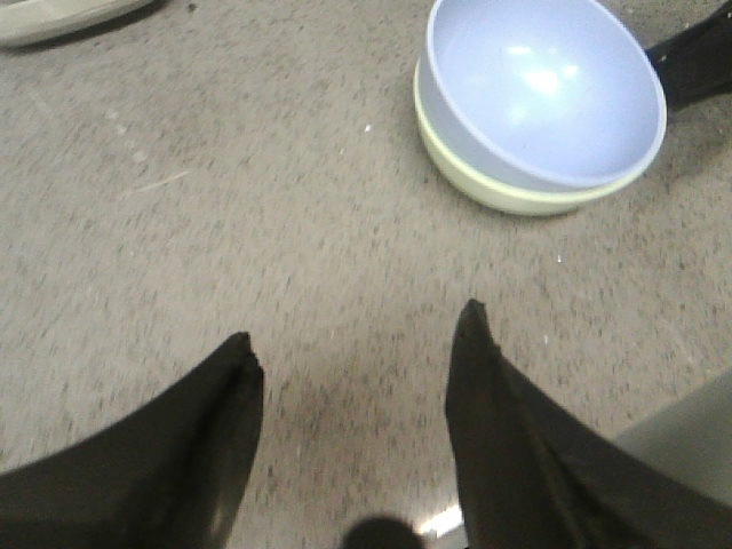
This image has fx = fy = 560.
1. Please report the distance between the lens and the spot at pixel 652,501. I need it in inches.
~2.6in.
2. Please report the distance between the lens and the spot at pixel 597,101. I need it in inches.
~13.1in.
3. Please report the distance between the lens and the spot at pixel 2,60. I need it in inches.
~14.3in.
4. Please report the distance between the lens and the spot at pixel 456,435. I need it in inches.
~4.6in.
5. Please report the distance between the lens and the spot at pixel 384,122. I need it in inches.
~14.0in.
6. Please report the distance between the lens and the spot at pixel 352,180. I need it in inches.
~13.3in.
